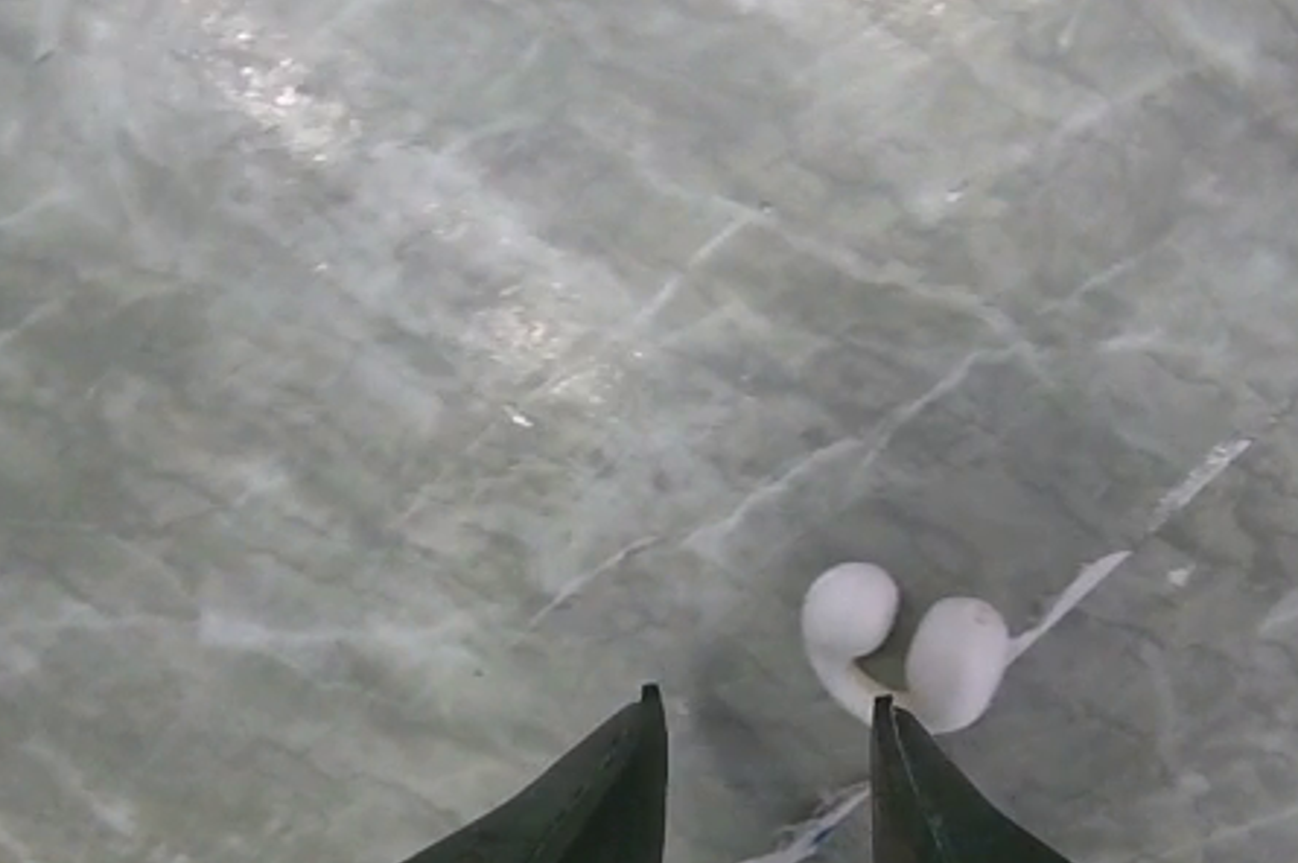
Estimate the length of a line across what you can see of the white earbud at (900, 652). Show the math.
Real span ≈ 2.8 cm
Opposite edges: (803, 620), (997, 685)
Apparent span = √((997 - 803)² + (685 - 620)²) = 205 px
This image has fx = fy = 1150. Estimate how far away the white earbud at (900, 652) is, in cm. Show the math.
Distance = focal length × real span / apparent span = 1150 × 2.8 / 205 = 15.7 cm
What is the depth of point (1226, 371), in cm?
14.6
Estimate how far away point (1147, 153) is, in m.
0.138
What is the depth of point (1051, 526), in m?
0.154
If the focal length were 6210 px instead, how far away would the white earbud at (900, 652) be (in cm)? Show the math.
Distance = focal length × real span / apparent span = 6210 × 2.8 / 205 = 84.8 cm
